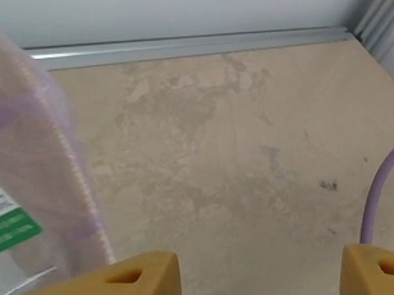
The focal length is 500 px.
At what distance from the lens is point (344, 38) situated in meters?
0.966

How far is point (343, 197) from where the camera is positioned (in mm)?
681

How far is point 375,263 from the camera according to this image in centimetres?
8.1

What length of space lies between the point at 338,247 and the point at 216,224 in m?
0.161

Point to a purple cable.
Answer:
(381, 171)

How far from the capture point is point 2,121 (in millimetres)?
230

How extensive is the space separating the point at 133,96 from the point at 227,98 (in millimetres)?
139

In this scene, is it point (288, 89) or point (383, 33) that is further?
point (383, 33)

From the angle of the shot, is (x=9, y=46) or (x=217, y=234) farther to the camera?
(x=217, y=234)

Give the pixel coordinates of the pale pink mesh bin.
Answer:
(16, 104)

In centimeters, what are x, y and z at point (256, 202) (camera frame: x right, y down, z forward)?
(7.4, 6.7, 62.7)

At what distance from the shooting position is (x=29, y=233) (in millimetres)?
202

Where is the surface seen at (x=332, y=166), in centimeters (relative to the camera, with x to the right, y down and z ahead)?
(19.4, 2.8, 71.2)

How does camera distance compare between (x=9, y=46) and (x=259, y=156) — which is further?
(x=259, y=156)

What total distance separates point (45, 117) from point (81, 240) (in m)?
0.056

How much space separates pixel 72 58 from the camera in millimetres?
677

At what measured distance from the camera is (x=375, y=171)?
0.735m

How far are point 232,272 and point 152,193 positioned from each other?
0.409ft

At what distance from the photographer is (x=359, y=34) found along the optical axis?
1.035 metres
